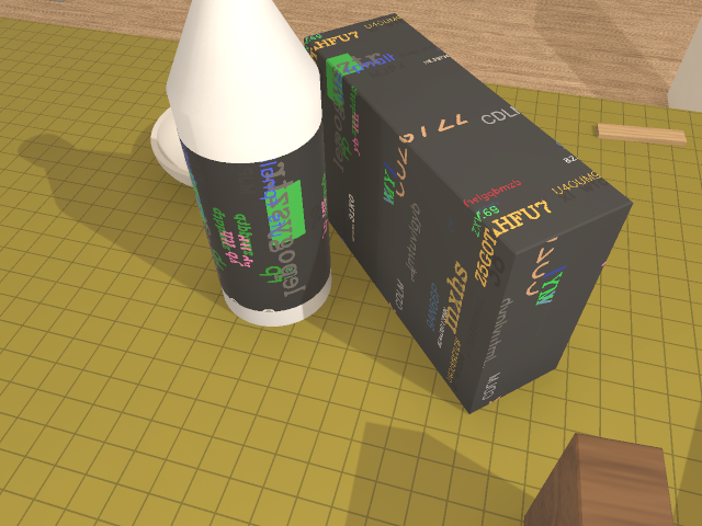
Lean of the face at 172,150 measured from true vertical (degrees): 43
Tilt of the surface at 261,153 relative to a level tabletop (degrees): 90
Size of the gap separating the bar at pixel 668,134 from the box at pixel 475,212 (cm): 17
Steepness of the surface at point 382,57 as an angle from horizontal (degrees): 0
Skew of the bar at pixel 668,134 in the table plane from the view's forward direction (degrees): 79
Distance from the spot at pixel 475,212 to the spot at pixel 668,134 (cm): 32
